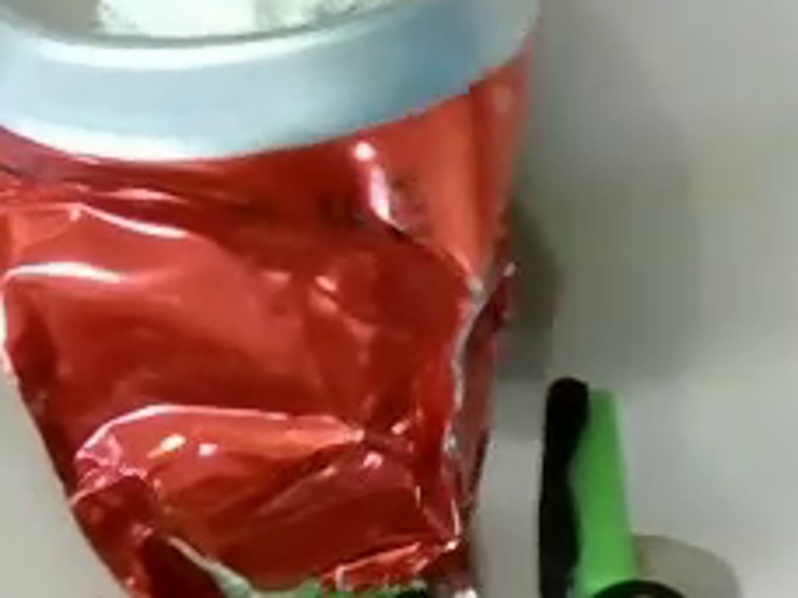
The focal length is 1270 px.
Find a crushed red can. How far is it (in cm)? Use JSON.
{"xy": [229, 239], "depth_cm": 10.3}
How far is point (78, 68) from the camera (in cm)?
10.1
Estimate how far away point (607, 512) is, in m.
0.12
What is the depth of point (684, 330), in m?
0.16
